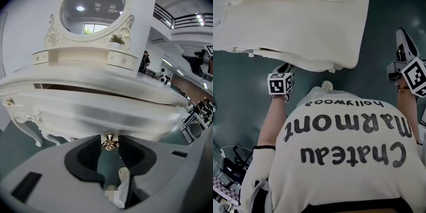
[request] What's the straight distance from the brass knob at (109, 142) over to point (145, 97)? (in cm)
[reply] 9.7
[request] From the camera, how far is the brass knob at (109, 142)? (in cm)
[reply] 9.6
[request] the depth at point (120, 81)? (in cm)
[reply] 8.4
